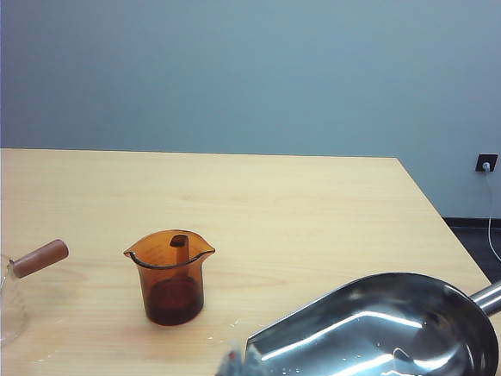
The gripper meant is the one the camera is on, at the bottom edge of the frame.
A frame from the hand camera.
Operator: Along the tool's pointing axis, how far past the tip is the amber measuring cup at pixel x=169, y=258? I need it in inches. Digits only.
Robot: 8
Operator: Test item: indicate whether the amber measuring cup at pixel x=169, y=258 is located left or right of the gripper.
Robot: left
